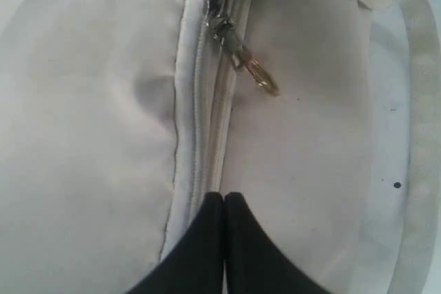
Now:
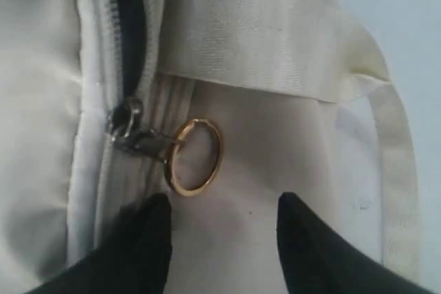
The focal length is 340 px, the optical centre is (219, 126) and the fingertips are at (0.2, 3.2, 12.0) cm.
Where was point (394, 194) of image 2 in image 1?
[422, 95]
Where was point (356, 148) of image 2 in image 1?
[388, 57]
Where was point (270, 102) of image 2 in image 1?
[317, 1]
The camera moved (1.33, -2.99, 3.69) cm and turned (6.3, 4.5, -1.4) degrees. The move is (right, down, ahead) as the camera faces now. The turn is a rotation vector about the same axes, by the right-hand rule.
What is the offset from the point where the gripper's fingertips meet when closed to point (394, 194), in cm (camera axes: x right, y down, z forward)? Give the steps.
In image 1: (422, 95)
Lens distortion: small
Without the rotation = (422, 95) rotated by (-6.3, -4.5, 1.4) degrees = (387, 137)
Disparity in y = 137 - 194 = -57 px
Pixels from centre = 137 - 126 = 11 px
Depth = (focal length * move down - pixels from centre * move ahead) / disparity = (340 * (-2.99) - 11 * 3.69) / (-57) = (-1016.6 - 40.59) / (-57) = -1057.19 / (-57) = 18.5 cm
Right of the camera = (x - centre x) * depth / focal length = (394 - 219) * 18.5 / 340 = 9.5 cm
Down from the camera = (y - centre y) * depth / focal length = (194 - 126) * 18.5 / 340 = 3.7 cm
Offset = (right, down, depth) - fingertips = (9.5, 3.7, 18.5) - (0.2, 3.2, 12.0) = (9.3, 0.5, 6.5) cm
Between the fingers? no
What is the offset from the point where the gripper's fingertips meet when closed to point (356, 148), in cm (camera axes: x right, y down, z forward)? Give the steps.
In image 1: (388, 57)
Lens distortion: small
Without the rotation = (388, 57) rotated by (-6.3, -4.5, 1.4) degrees = (355, 101)
Disparity in y = 101 - 148 = -47 px
Pixels from centre = 101 - 126 = -25 px
Depth = (focal length * move down - pixels from centre * move ahead) / disparity = (340 * (-2.99) - (-25) * 3.69) / (-47) = (-1016.6 - (-92.25)) / (-47) = -924.35 / (-47) = 19.7 cm
Right of the camera: about 7.8 cm
Down from the camera: about 1.2 cm
Offset = (right, down, depth) - fingertips = (7.8, 1.2, 19.7) - (0.2, 3.2, 12.0) = (7.6, -2.0, 7.7) cm
Between the fingers? no
